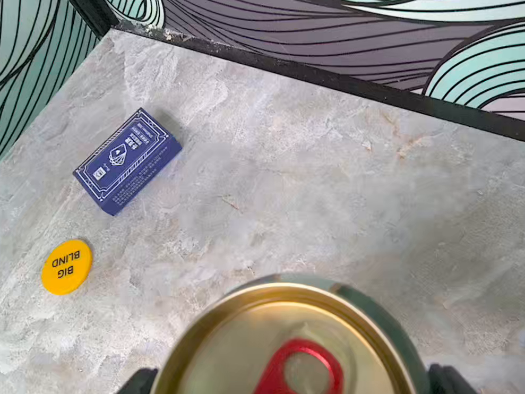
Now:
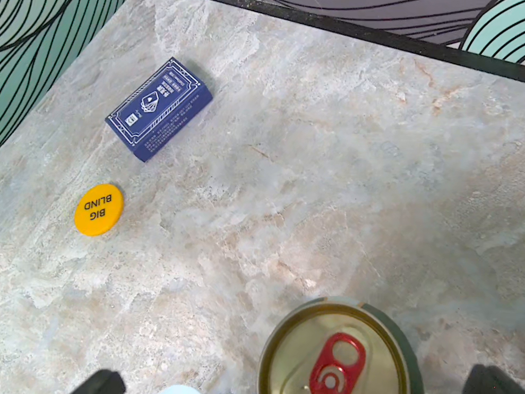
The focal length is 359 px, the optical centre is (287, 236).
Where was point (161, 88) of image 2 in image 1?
[129, 140]
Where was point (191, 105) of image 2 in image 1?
[159, 157]
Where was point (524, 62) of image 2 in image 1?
[484, 108]
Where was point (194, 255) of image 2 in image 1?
[164, 313]
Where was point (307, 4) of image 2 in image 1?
[274, 50]
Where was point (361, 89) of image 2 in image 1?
[328, 138]
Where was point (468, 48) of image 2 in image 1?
[430, 94]
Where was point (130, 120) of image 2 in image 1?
[98, 173]
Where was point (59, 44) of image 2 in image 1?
[28, 92]
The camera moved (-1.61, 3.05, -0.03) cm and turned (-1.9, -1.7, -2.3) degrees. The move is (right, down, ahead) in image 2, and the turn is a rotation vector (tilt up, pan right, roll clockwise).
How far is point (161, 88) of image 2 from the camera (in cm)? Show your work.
Same point in image 1: (129, 140)
Lens distortion: small, but non-square pixels can throw off triangulation
Estimated depth ≈ 36.8 cm
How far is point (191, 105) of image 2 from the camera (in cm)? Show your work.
Same point in image 1: (159, 157)
Lens distortion: small, but non-square pixels can throw off triangulation
Estimated depth ≈ 36.3 cm
